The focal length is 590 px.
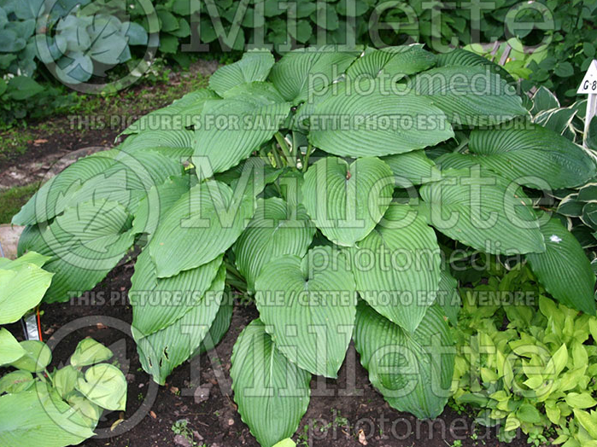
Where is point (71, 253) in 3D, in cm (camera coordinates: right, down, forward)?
(-76, 10, 195)

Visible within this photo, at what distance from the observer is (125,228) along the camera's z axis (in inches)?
77.9

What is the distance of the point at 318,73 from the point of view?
216cm

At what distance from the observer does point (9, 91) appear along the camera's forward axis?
12.7 ft

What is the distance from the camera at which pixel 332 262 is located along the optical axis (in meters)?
1.74

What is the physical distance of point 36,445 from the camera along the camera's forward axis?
1708mm

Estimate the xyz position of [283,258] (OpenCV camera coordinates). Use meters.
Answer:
(-0.04, 0.11, 1.75)

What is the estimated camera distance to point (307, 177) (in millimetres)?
1827

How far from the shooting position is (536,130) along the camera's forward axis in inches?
83.6

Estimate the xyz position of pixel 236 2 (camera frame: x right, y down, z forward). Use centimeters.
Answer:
(-48, -171, 454)

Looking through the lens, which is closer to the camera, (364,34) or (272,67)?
(272,67)

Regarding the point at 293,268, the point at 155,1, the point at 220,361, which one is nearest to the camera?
the point at 293,268

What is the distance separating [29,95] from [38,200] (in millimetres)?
2091

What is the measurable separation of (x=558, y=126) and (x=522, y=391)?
1094 millimetres

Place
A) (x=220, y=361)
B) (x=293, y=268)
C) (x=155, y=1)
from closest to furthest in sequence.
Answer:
(x=293, y=268) → (x=220, y=361) → (x=155, y=1)

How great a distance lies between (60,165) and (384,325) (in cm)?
251

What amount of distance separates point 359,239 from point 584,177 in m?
0.89

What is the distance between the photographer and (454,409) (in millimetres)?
1954

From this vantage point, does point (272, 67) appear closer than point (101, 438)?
No

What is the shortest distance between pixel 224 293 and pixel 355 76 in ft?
3.11

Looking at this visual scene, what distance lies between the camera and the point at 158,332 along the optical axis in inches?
70.0

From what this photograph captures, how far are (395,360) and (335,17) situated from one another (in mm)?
3528
